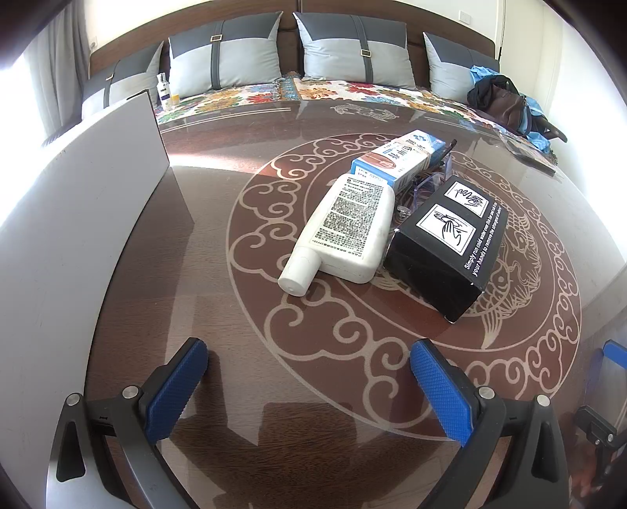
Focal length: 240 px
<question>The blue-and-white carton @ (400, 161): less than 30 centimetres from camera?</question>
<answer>Yes.</answer>
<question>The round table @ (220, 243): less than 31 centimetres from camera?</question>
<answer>Yes.</answer>
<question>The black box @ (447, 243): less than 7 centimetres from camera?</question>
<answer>No.</answer>
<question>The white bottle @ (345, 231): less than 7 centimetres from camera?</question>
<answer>No.</answer>
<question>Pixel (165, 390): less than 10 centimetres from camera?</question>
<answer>Yes.</answer>
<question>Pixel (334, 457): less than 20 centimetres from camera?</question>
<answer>Yes.</answer>
